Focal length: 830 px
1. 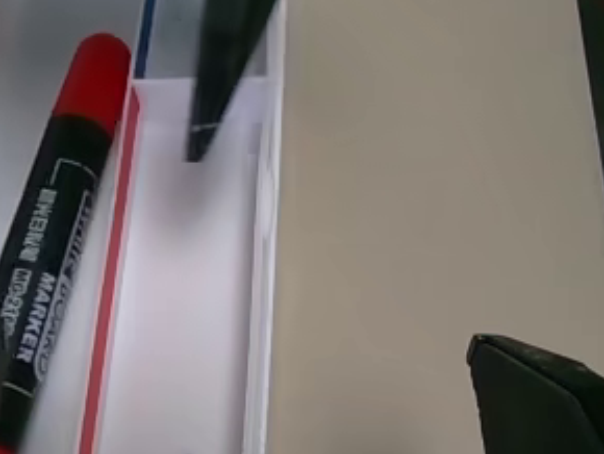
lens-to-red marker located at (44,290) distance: 19.0 centimeters
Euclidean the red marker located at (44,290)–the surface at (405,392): 8.8 centimeters
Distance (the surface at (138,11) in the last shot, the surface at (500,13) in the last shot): 10.5 centimeters
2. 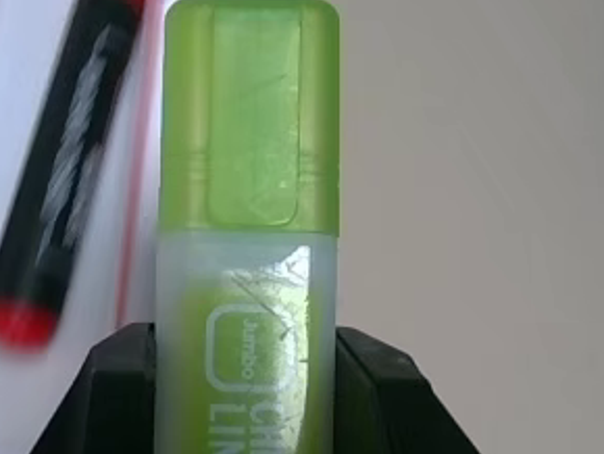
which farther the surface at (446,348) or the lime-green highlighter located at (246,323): the surface at (446,348)
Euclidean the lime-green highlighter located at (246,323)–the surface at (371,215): 10.4 centimeters
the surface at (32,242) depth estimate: 18.0 centimeters
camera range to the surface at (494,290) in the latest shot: 20.1 centimeters
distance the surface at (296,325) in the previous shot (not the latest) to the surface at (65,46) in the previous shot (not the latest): 11.2 centimeters
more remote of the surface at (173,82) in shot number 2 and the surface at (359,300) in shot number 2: the surface at (359,300) in shot number 2
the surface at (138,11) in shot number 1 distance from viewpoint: 25.0 centimeters
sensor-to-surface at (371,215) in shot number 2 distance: 20.7 centimeters
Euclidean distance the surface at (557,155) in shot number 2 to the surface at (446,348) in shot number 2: 5.9 centimeters
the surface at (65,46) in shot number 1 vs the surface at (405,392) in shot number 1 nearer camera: the surface at (405,392) in shot number 1
